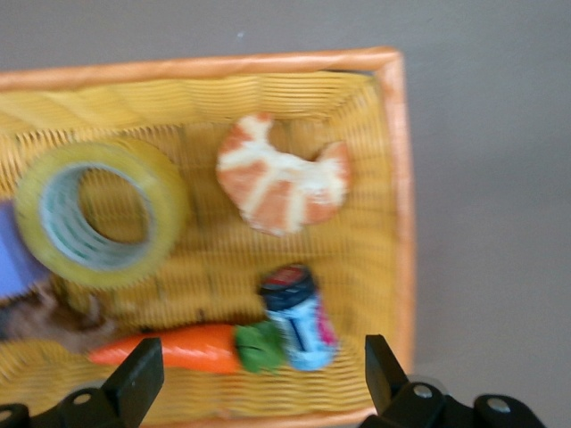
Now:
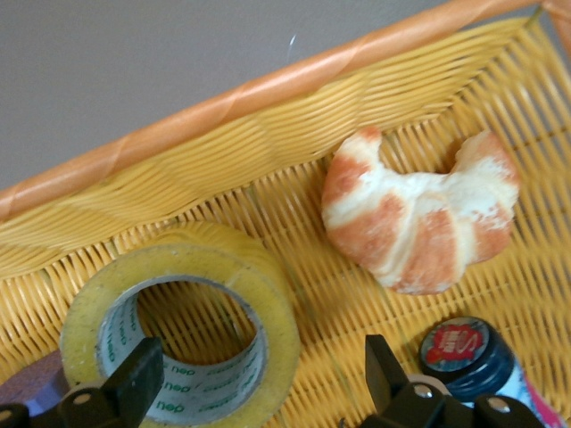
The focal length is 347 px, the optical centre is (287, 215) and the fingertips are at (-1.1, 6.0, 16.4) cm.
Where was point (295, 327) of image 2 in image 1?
[176, 226]
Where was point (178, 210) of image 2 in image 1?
[125, 127]
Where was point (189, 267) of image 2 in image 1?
[115, 163]
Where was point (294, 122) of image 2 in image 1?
[211, 93]
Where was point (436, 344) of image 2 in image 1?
[276, 275]
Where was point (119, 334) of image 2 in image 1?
[60, 197]
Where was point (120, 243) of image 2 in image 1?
[78, 136]
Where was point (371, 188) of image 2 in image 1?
[249, 152]
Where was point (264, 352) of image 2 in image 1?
[152, 236]
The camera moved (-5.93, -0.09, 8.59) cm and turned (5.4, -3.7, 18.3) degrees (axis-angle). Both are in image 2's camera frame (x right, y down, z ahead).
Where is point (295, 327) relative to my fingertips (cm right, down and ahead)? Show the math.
In image 1: (176, 226)
Lens distortion: small
Without the rotation = (176, 226) rotated by (-5.4, 3.7, -18.3) degrees = (213, 289)
Shift in x = 213 - 295 = -82 px
Pixels from centre = 213 - 287 = -74 px
Depth = (focal length * move right - pixels from centre * move ahead) / shift = (347 * (-5.93) - (-74) * 8.59) / (-82) = (-2057.71 - (-635.66)) / (-82) = -1422.05 / (-82) = 17.3 cm
Right of the camera = (x - centre x) * depth / focal length = (295 - 287) * 17.3 / 347 = 0.4 cm
Down from the camera = (y - centre y) * depth / focal length = (327 - 215) * 17.3 / 347 = 5.6 cm
From the fingertips = (right, down, depth) - fingertips = (0.4, 5.6, 17.3) - (-1.1, 6.0, 16.4) = (1.5, -0.4, 0.9) cm
Between the fingers? maybe
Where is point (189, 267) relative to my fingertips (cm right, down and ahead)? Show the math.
In image 1: (115, 163)
Lens distortion: too large to triangulate
Estimated depth ~ 15.6 cm
Right of the camera = (x - centre x) * depth / focal length = (189 - 287) * 15.6 / 347 = -4.4 cm
Down from the camera = (y - centre y) * depth / focal length = (267 - 215) * 15.6 / 347 = 2.3 cm
From the fingertips = (right, down, depth) - fingertips = (-4.4, 2.3, 15.6) - (-1.1, 6.0, 16.4) = (-3.3, -3.7, -0.8) cm
Between the fingers? no
